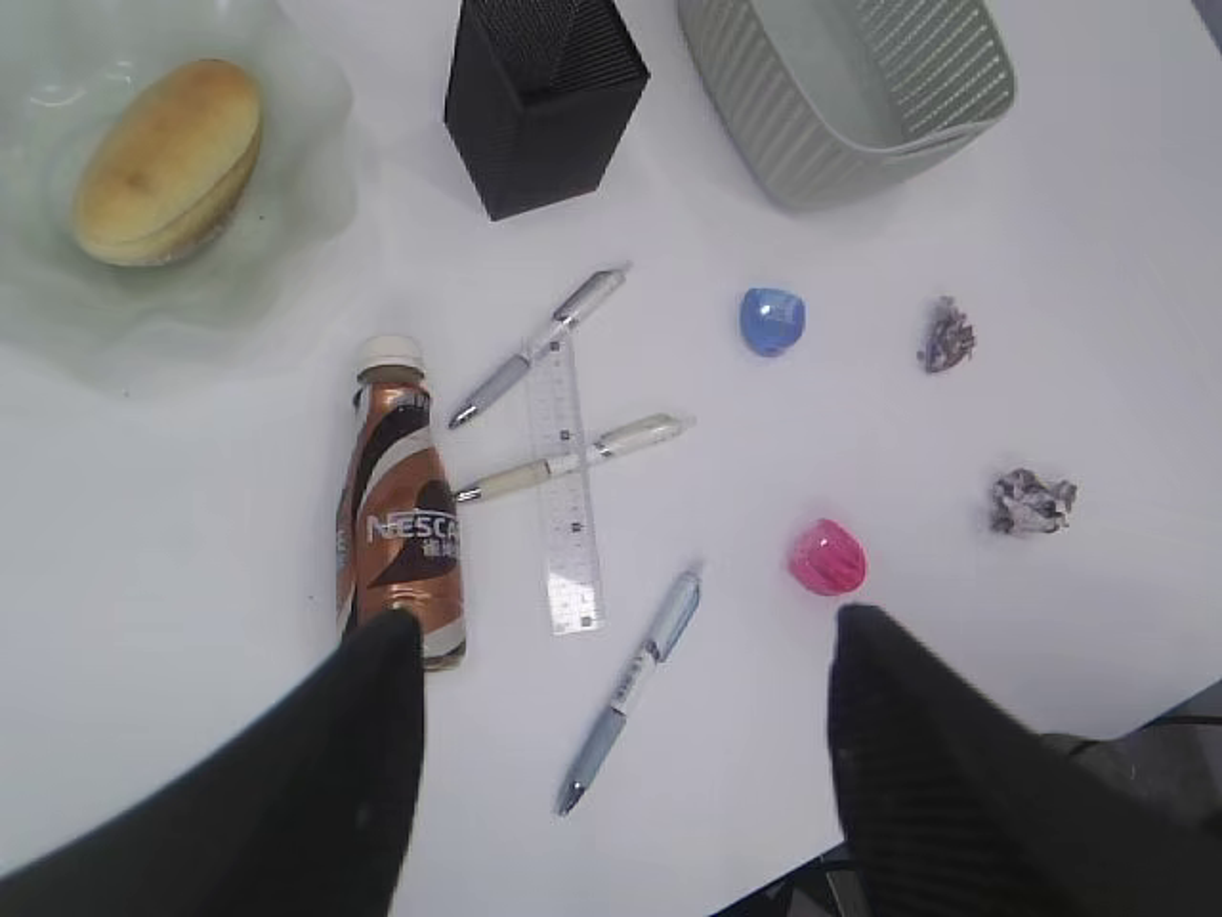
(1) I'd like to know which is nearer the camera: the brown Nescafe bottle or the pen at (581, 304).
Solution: The brown Nescafe bottle
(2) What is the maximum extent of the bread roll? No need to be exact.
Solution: Roughly 11 cm
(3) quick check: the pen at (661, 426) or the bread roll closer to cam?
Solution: The bread roll
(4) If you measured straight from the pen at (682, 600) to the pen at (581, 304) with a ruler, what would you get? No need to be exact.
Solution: Roughly 17 cm
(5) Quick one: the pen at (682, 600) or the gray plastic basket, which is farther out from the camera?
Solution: The gray plastic basket
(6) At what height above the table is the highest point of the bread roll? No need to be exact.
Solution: Roughly 6 cm
